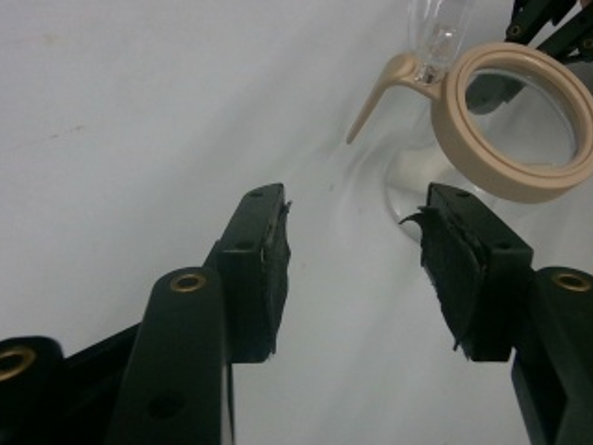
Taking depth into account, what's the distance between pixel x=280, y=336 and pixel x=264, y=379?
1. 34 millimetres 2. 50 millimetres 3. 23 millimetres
3
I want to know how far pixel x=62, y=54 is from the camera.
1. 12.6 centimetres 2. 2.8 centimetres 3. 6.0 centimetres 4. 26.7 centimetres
4
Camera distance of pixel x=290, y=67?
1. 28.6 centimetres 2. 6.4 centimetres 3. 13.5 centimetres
1
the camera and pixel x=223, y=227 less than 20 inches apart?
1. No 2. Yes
2
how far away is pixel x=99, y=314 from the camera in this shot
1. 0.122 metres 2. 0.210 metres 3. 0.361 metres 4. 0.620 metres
2
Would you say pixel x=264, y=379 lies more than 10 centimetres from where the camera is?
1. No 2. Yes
2
